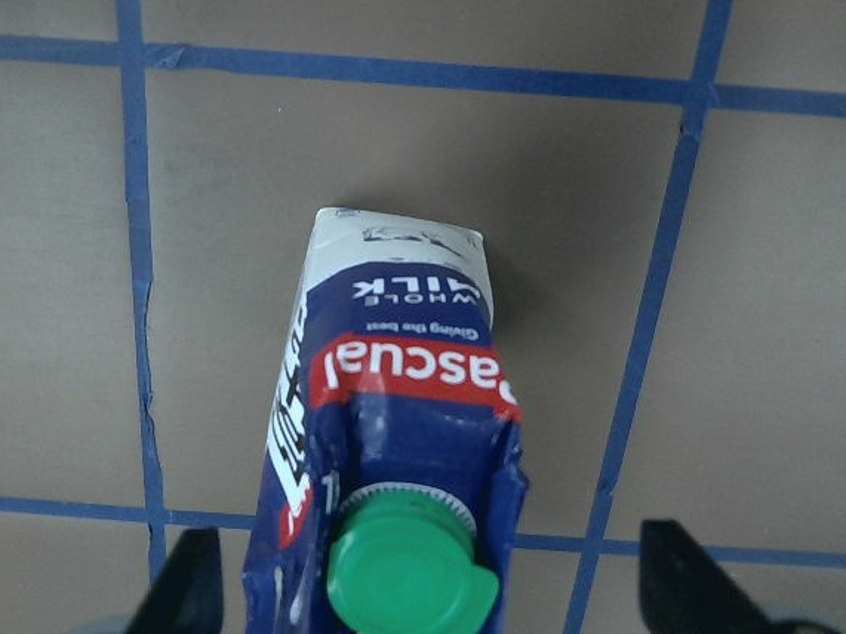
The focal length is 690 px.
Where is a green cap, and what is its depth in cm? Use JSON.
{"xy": [406, 582], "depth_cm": 13.9}
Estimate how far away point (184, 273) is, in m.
0.318
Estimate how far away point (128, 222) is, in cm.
31.0
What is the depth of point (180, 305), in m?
0.324
